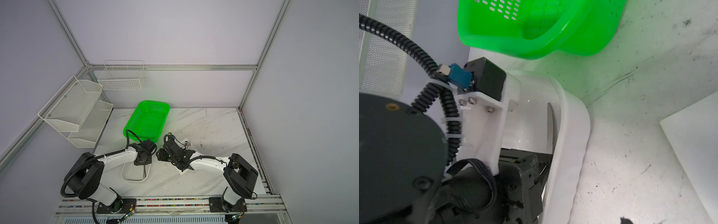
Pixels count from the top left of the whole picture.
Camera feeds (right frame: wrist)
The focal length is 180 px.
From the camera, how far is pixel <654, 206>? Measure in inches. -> 5.9 in.
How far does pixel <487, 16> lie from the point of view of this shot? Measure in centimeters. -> 31.7 cm.
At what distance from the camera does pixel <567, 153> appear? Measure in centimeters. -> 17.3 cm.
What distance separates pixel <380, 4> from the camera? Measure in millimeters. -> 341 mm.
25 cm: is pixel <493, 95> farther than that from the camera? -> No.
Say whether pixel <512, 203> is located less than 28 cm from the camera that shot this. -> Yes.
